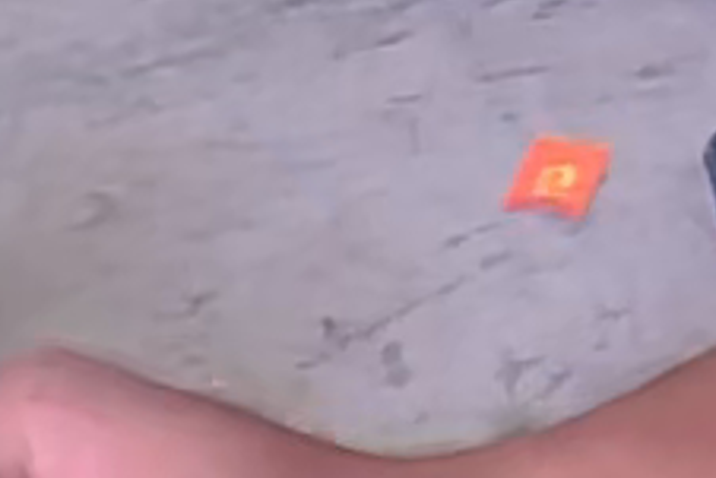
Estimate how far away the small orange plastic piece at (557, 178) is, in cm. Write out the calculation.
Endpoints: (512, 177), (607, 177)
Actual size ≈ 5.7 cm
Apparent size = 607 − 512 = 95 px
Focal length ≈ 1900 px
Distance from the camera = focal length × actual size ÷ apparent size = 1900 × 5.7 ÷ 95 = 114.0 cm
